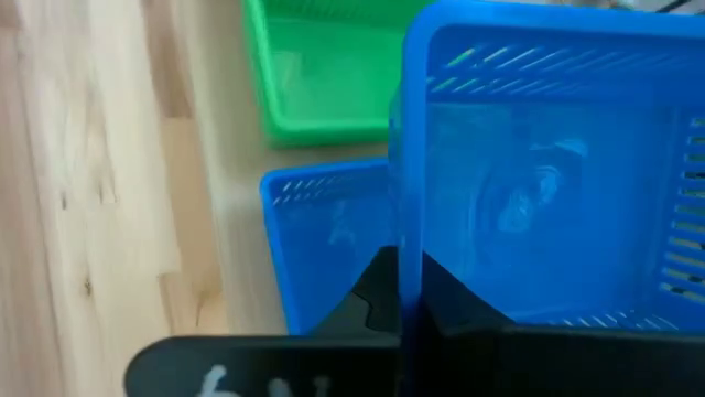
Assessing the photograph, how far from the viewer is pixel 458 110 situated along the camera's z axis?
0.13 meters

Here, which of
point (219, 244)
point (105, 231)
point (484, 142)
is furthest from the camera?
point (105, 231)

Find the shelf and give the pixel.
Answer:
[329,238]

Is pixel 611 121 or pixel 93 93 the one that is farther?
pixel 93 93

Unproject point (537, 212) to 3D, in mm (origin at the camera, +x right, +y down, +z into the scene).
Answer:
(74, 5, 146)

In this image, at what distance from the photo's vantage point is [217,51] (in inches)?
9.55

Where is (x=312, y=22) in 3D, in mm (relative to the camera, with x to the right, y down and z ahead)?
(-32, -132, 264)

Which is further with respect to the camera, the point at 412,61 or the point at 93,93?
the point at 93,93

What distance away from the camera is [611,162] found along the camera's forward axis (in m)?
0.15

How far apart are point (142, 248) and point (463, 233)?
0.986ft

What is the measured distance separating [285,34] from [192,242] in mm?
213

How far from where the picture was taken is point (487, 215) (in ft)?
0.47

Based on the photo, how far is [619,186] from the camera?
14.9 cm

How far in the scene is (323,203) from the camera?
246 millimetres

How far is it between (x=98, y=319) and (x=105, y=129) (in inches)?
6.65

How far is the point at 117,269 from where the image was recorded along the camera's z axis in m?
0.31

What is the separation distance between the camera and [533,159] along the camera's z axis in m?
0.14
